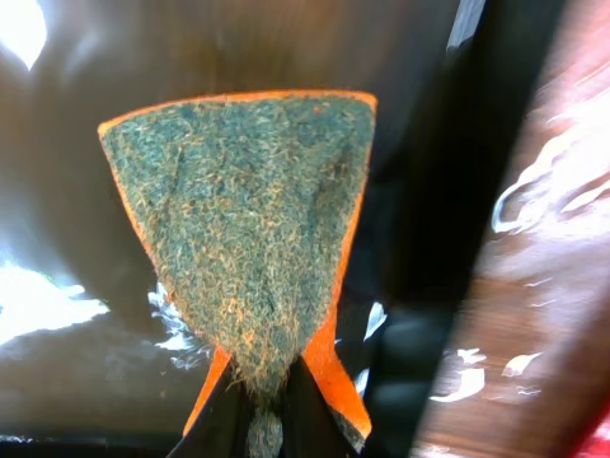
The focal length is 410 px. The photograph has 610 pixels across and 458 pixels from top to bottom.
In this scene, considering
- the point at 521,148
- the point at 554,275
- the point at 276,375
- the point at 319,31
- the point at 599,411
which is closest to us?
the point at 276,375

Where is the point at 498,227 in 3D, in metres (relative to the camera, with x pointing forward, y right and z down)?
(0.152, 0.068, -0.001)

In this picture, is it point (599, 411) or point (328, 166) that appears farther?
point (599, 411)

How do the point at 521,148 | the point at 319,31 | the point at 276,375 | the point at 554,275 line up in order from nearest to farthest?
the point at 276,375 < the point at 319,31 < the point at 521,148 < the point at 554,275

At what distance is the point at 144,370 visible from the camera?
0.151 m

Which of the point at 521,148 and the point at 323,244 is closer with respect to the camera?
the point at 323,244

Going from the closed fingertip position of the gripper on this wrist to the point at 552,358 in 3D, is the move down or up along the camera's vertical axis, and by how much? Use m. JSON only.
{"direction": "down", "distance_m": 0.019}

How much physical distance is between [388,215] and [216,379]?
80 mm

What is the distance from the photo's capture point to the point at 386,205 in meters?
0.139

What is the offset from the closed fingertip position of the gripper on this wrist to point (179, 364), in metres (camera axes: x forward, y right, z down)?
(0.057, -0.038, 0.017)

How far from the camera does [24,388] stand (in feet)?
0.480

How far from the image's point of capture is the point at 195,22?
0.113 m

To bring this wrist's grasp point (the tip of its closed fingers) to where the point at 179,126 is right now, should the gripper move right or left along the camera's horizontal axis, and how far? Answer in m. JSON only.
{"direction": "left", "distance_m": 0.017}

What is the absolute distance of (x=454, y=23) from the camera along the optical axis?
12.1 cm

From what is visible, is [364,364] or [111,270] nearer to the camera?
[111,270]

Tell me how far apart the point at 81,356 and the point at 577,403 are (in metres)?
0.207

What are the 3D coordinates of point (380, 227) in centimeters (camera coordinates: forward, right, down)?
(14.2, 2.5, -0.1)

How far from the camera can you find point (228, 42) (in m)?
0.116

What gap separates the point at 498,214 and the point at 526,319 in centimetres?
4.8

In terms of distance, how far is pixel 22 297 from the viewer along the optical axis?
0.441 ft

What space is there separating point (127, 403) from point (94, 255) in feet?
0.208

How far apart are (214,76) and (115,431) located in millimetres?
140

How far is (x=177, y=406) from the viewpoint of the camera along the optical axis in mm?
158

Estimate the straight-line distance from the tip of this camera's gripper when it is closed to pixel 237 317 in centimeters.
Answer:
2.2

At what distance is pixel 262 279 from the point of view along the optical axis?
0.267 feet

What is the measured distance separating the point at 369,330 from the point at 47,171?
0.122 m

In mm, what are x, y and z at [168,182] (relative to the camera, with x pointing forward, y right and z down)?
(84, -29, -10)
